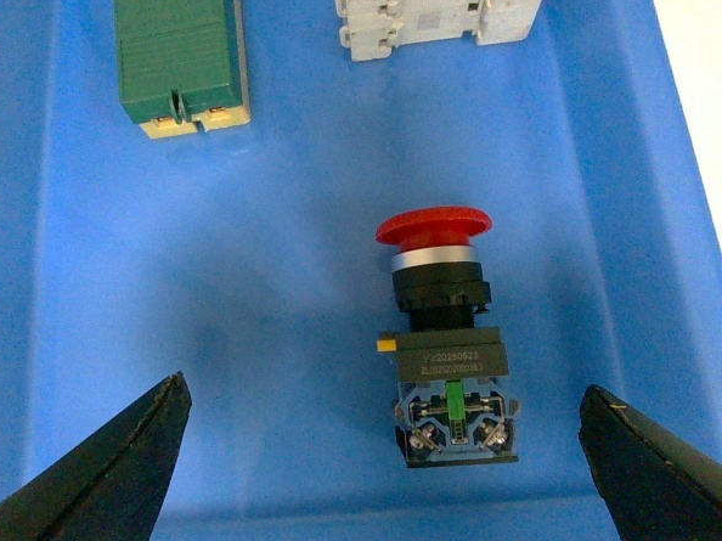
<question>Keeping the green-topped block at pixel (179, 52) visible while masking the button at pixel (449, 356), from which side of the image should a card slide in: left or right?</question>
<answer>Right.</answer>
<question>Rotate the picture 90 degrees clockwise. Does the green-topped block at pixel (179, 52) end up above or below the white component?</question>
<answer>Above.</answer>
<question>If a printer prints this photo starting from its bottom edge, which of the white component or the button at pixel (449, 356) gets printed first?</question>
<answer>The button.</answer>
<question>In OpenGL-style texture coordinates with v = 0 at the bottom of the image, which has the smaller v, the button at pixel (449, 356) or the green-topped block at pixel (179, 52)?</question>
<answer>The button.</answer>
